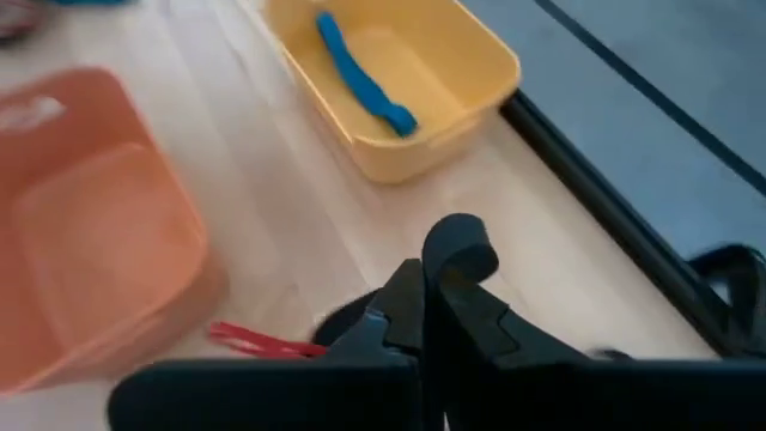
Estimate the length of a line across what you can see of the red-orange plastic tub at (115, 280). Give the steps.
Actual size: about 20.8 cm
Opposite edges: (112, 76), (112, 375)
Size in pixels = 375 - 76 = 299 px
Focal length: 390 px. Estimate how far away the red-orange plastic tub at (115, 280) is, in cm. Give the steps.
Distance = focal length * actual size / size in pixels = 390 * 20.8 / 299 = 27.1 cm
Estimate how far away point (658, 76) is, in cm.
155.4
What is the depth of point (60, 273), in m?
0.291
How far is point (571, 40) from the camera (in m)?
1.637
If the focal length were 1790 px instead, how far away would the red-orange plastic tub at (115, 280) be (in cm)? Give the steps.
Distance = focal length * actual size / size in pixels = 1790 * 20.8 / 299 = 124.5 cm
